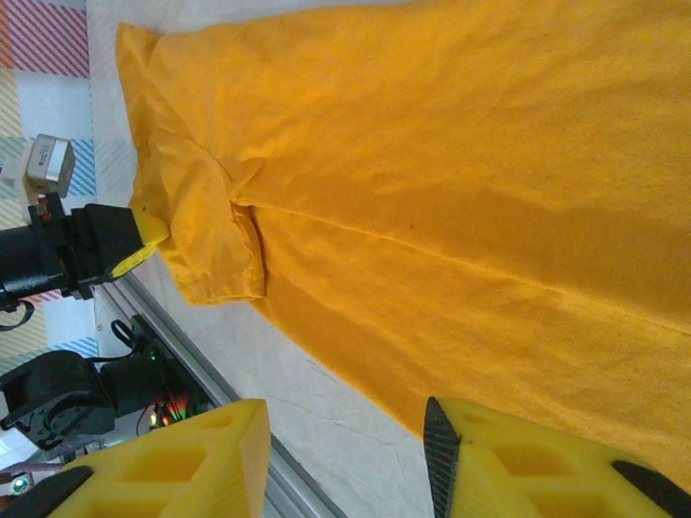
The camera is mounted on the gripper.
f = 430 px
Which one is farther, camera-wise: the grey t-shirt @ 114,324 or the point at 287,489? I don't see a grey t-shirt.
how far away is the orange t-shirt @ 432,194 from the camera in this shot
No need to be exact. In camera coordinates, the orange t-shirt @ 432,194 has a depth of 20 centimeters.
